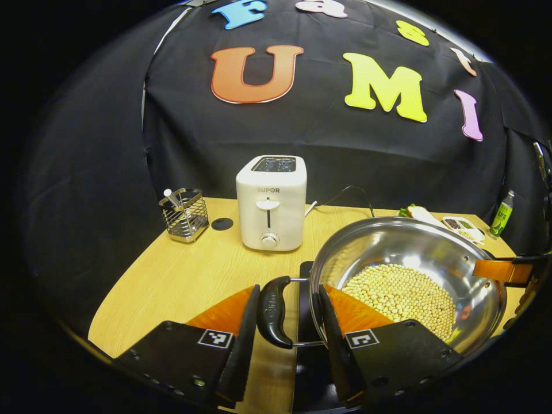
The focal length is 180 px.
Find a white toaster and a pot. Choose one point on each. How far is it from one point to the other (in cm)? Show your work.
White toaster: pixel (271, 179), depth ≈ 27.2 cm
Pot: pixel (380, 240), depth ≈ 23.2 cm
Gap in the image plane ≈ 18.5 cm
Depth gap = 27.2 − 23.2 = 4.0 cm
Distance = √(gap in the image plane² + depth gap²) = √(18.5² + 4.0²) = 18.9 cm
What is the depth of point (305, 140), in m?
0.519
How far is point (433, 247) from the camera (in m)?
0.213
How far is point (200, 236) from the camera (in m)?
0.351
